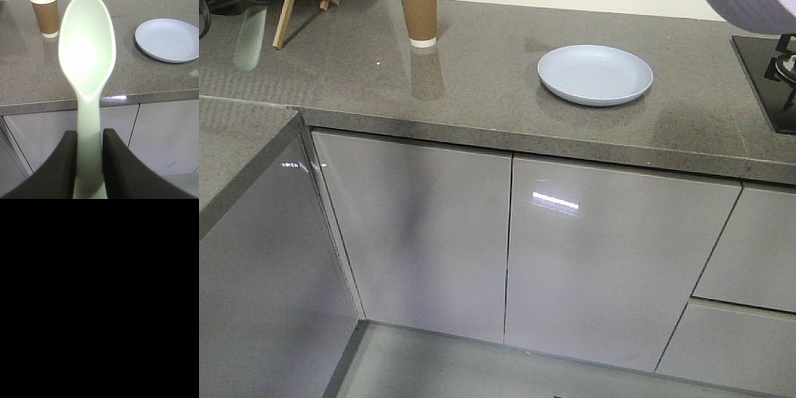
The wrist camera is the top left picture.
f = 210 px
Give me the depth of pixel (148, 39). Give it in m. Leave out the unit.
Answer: 0.707
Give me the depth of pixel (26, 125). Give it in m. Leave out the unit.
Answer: 0.622
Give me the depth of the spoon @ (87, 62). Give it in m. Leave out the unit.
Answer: 0.136
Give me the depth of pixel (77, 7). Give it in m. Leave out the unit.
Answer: 0.151
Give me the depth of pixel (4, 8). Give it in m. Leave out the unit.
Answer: 0.842
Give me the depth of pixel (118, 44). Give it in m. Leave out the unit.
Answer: 0.699
